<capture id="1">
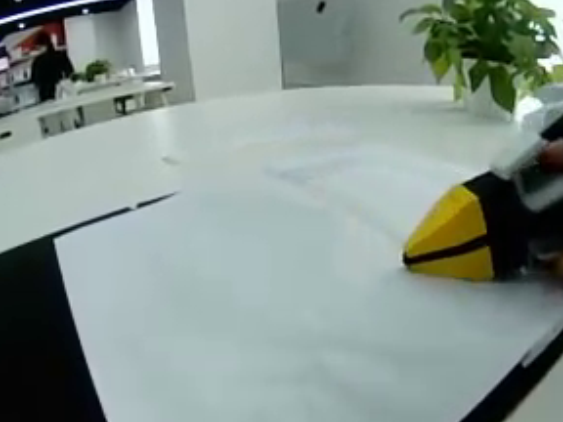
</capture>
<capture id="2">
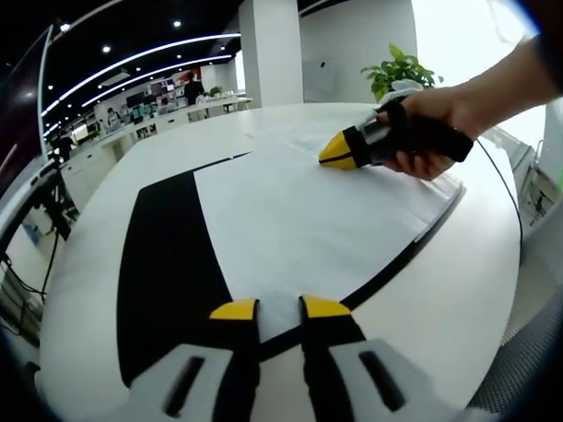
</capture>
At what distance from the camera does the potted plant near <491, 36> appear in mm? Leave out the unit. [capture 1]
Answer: 740
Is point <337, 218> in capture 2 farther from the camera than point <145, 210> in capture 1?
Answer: No.
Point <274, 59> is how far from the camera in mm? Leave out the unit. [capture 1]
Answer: 3066
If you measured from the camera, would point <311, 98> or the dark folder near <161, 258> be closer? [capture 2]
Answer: dark folder near <161, 258>
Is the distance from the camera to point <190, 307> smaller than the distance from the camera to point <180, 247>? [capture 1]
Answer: Yes.
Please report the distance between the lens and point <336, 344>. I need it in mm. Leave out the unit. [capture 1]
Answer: 170
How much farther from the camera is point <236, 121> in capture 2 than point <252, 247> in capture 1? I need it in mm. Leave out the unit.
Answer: 432
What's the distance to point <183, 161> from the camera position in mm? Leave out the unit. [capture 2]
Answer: 367
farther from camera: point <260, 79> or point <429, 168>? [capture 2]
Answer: point <260, 79>
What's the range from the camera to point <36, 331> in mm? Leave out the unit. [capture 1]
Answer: 191
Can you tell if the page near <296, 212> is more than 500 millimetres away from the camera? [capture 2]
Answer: No.
